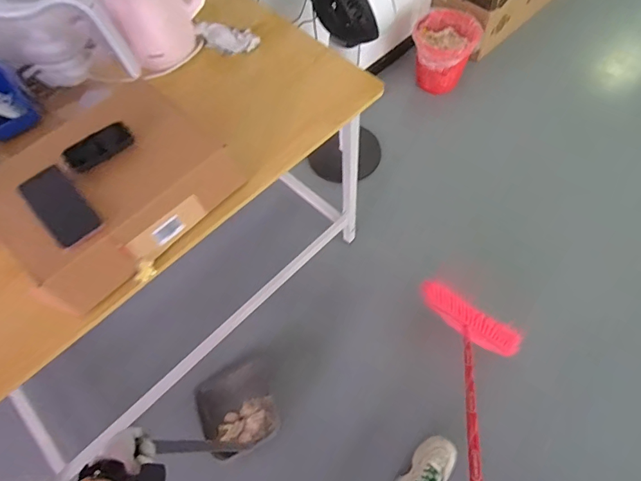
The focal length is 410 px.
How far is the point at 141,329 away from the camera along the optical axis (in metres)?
1.53

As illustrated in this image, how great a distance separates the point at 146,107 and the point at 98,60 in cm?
17.3

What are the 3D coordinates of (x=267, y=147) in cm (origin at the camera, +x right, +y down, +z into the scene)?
(-10.5, -18.5, 83.4)

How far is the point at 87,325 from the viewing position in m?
0.70

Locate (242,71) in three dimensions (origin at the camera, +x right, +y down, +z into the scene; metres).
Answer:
(-0.174, -0.382, 0.950)

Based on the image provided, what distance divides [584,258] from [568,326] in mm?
320

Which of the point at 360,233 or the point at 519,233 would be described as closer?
the point at 360,233

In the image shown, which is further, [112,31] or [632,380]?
[632,380]

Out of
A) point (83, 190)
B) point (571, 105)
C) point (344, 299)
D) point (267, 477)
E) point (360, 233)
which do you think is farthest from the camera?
point (571, 105)

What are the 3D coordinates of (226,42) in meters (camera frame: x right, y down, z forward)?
(-0.216, -0.459, 0.976)

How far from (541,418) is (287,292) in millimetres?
1219

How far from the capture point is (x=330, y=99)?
0.89 m

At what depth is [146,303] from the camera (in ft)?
5.02

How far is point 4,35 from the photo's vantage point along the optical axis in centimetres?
75.7

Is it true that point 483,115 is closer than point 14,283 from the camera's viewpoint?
No

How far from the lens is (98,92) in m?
0.95

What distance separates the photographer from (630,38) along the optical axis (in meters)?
1.80

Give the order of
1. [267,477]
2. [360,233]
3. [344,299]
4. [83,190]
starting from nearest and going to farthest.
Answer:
[83,190] < [267,477] < [344,299] < [360,233]

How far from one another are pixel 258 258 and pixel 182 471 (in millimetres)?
756

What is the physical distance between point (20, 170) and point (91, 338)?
91.6 centimetres

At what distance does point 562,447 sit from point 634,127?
140.7 cm

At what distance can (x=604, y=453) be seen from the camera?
146.0cm

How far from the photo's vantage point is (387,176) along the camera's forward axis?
2.19m
